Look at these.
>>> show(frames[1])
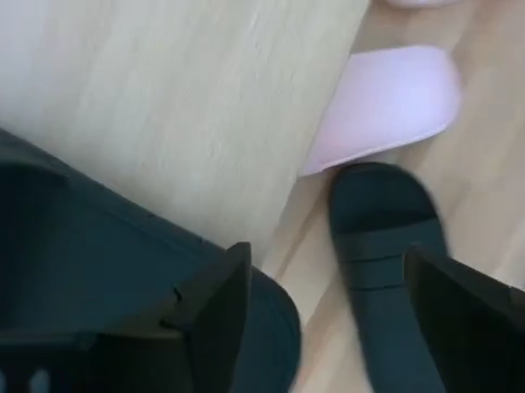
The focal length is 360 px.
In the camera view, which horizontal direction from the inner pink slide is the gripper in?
Left.

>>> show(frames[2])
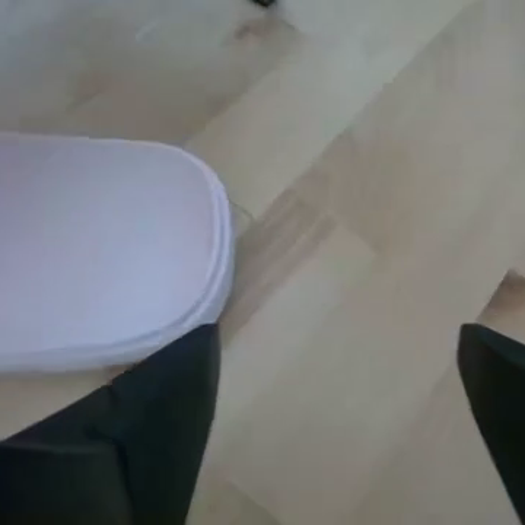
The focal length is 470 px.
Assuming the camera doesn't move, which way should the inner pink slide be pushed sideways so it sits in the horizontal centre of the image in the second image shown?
Right.

